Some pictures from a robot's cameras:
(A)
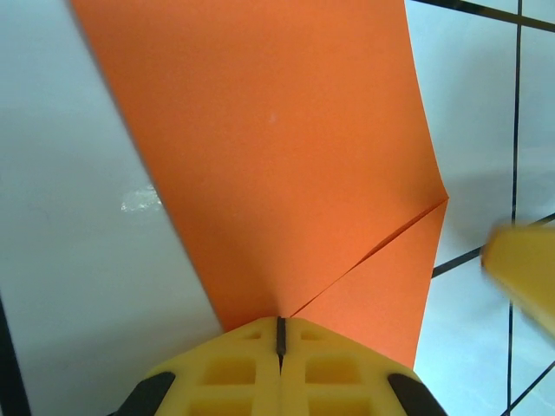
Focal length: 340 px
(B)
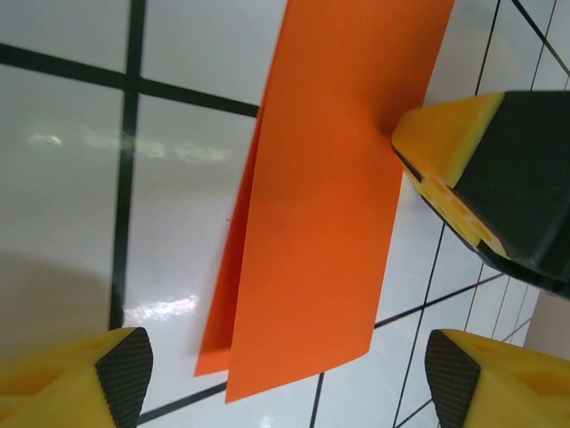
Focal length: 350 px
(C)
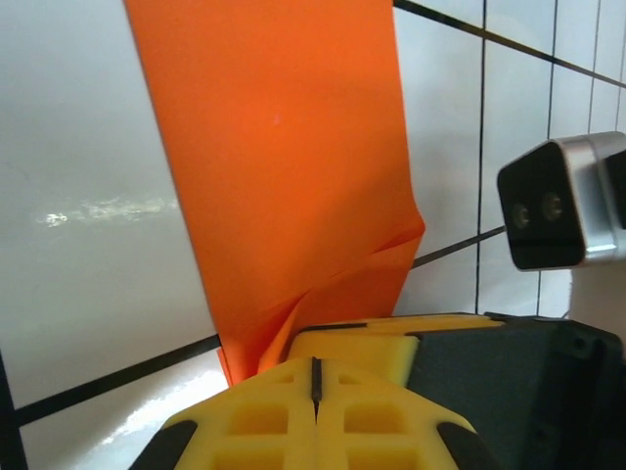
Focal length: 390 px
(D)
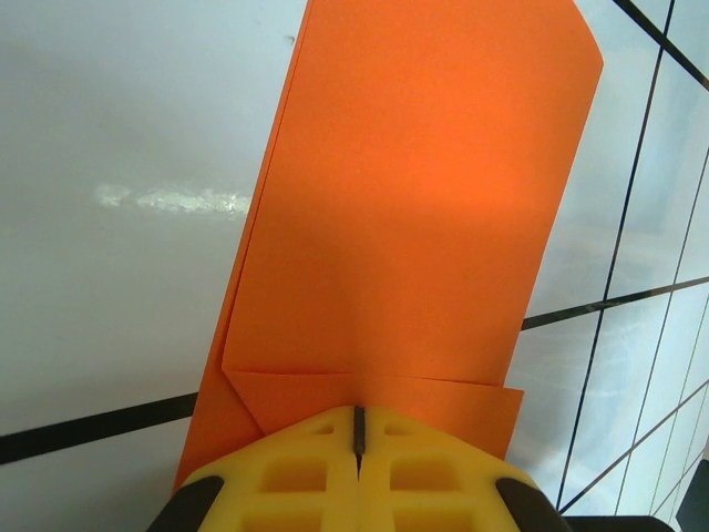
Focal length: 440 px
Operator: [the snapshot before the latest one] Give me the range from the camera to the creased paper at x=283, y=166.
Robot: 112 millimeters
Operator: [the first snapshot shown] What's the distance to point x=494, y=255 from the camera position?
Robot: 96 millimeters
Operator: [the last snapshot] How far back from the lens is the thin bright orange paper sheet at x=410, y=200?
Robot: 91 millimeters
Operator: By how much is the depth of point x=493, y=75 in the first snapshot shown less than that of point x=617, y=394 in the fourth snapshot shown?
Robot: 73 millimeters
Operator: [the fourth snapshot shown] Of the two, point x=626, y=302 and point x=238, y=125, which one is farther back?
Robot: Point x=626, y=302
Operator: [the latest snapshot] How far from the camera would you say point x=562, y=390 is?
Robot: 170 millimeters
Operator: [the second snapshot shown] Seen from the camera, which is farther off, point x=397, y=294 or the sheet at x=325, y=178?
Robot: Point x=397, y=294
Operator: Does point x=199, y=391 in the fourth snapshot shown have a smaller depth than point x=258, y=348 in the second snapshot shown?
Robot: Yes
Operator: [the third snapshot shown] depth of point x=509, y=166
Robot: 147 millimeters
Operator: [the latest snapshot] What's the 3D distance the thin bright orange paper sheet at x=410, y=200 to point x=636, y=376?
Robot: 213 millimeters
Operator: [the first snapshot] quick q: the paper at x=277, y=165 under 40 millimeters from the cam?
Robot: No
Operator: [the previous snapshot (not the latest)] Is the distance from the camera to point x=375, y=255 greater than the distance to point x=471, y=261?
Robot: No
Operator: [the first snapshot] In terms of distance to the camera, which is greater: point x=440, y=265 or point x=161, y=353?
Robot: Point x=440, y=265
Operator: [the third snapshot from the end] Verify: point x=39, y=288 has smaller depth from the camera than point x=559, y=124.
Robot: Yes
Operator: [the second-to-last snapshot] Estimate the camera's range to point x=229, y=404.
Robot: 70 millimeters
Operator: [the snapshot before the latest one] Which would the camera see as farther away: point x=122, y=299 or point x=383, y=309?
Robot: Point x=383, y=309
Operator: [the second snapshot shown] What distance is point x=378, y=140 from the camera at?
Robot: 158 millimeters
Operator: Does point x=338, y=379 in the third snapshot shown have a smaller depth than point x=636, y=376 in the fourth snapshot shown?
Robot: Yes
